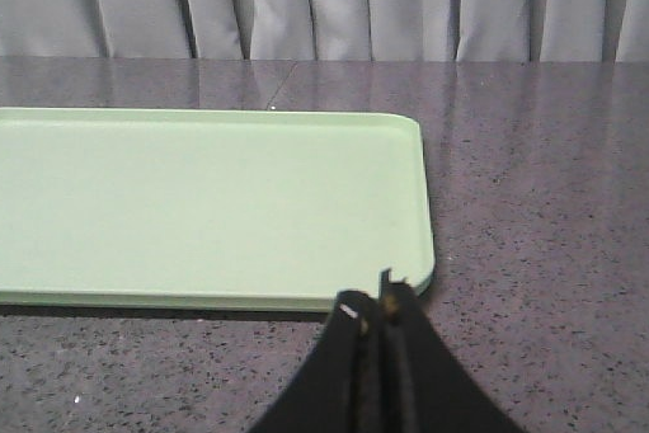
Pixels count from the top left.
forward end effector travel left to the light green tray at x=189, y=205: 25 cm
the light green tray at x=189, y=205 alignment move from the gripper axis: left 11 cm, down 8 cm
